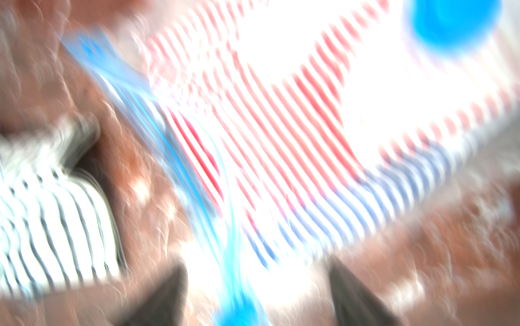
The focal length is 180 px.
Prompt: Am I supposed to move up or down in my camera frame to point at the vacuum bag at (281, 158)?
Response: The answer is up.

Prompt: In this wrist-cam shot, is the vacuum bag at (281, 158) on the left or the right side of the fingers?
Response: right

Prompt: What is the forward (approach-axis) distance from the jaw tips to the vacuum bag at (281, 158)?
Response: Roughly 9.0 centimetres.

